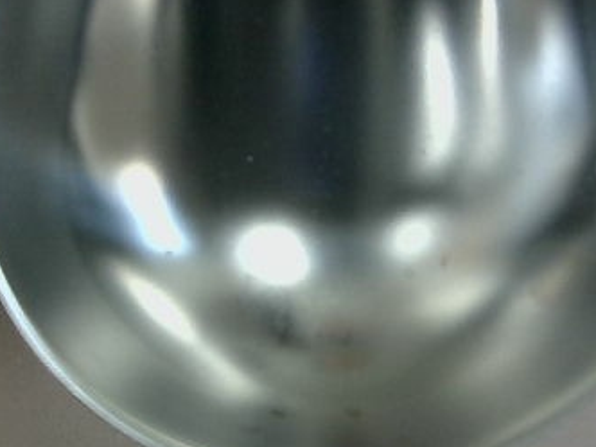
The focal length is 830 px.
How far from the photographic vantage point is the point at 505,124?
0.144m

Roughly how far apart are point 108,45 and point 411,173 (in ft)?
0.180

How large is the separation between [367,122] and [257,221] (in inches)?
0.97

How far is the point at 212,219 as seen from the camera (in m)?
0.136

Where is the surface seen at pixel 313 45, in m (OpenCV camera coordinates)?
(0.002, -0.030, 0.138)

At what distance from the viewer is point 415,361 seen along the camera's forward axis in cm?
13.6

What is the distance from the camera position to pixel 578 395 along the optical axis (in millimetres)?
145

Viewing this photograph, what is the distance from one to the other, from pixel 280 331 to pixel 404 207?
2.9 centimetres

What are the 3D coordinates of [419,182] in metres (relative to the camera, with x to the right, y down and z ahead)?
(0.020, -0.007, 0.141)

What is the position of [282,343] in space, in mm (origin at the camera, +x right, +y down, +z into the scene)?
(-2, 19, 133)

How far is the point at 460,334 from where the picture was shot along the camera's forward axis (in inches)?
5.48

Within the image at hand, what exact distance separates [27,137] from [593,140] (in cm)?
9.7

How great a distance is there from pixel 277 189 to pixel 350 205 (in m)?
0.013

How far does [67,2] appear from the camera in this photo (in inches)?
5.35

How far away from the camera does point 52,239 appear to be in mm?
133

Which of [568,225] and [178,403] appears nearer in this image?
[178,403]

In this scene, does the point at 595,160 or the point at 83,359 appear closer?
the point at 83,359

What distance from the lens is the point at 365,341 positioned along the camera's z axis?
0.135m

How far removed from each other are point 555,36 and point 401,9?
0.029 m

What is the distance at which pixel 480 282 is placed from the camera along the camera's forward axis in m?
0.142
